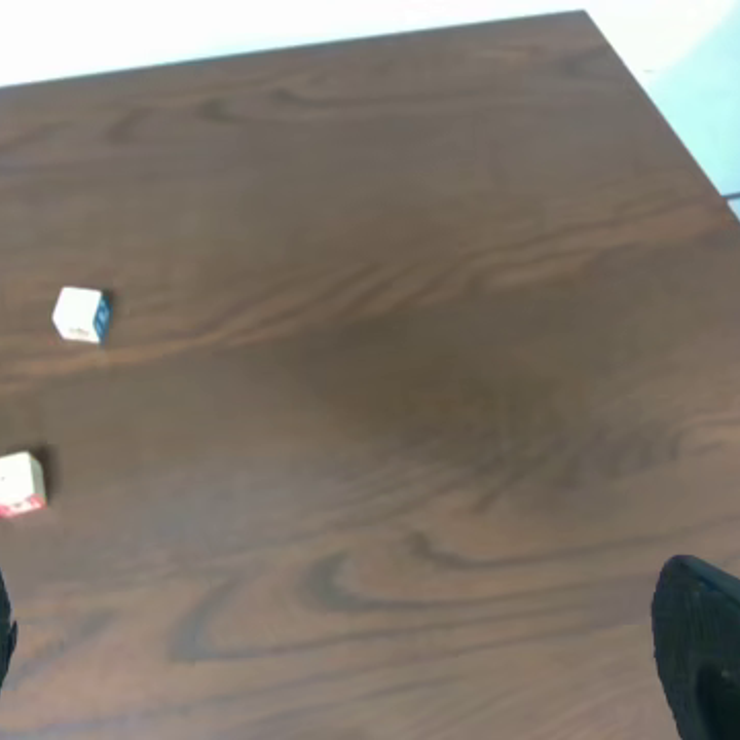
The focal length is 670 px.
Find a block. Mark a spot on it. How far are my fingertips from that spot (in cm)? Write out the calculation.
Where the fingertips would meet: pixel (319, 611), depth: about 9.5 cm
Block: pixel (13, 473), depth: about 44.5 cm
Forward = object depth - fingertip depth = 44.5 - 9.5 = 35.0 cm
Right of the fingertips: about -20.6 cm
Down from the fingertips: about 3.7 cm
Straight-line distance = sqrt(forward^2 + right^2 + down^2) = sqrt(35.0^2 + (-20.6)^2 + 3.7^2) = 40.8 cm
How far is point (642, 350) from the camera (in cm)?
55.1
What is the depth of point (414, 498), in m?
0.48
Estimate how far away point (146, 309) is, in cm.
54.7
